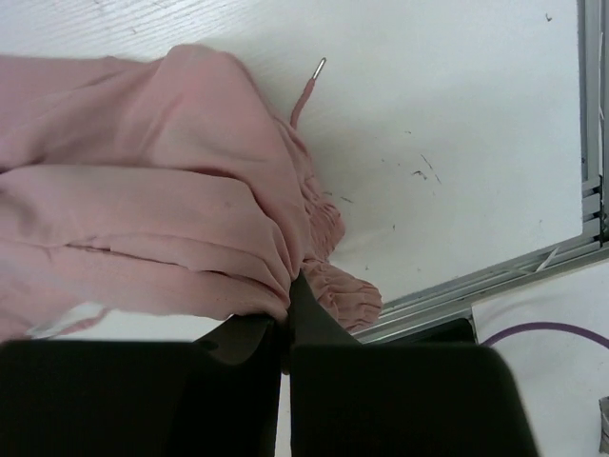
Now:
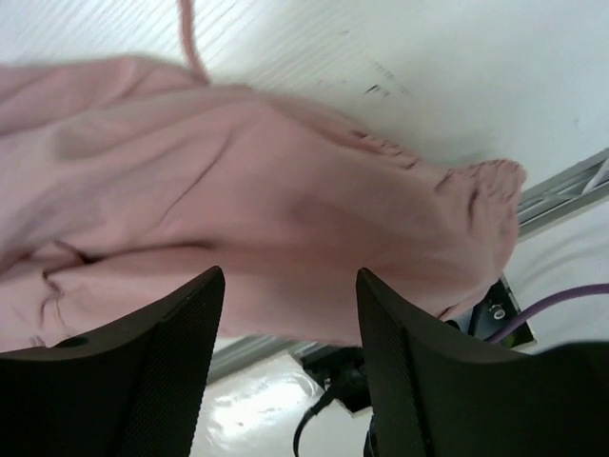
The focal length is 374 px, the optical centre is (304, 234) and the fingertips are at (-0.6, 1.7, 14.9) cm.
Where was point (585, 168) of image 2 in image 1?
[539, 254]
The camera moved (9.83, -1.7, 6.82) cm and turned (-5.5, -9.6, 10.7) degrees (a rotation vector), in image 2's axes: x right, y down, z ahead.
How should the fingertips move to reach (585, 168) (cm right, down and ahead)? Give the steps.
Match in image 1: (539, 254)
Lens distortion: small
Corrected for the turn = (539, 254) rotated by (5.5, 9.6, -10.7) degrees = (635, 162)
Parallax in x = 635 − 585 = 50 px
Pixels from centre = 635 − 304 = 331 px
Depth = (focal length × move right − pixels from centre × move ahead) / parallax = (374 × 9.83 − 331 × 6.82) / 50 = (3676.42 − 2257.42) / 50 = 1419 / 50 = 28.4 cm
Right of the camera ≈ 21.7 cm
Down from the camera ≈ -5.0 cm
From the fingertips = (right, down, depth) − fingertips = (21.7, -5.0, 28.4) − (-0.6, 1.7, 14.9) = (22.3, -6.7, 13.5) cm
Would the fingertips close on that exact spot? no
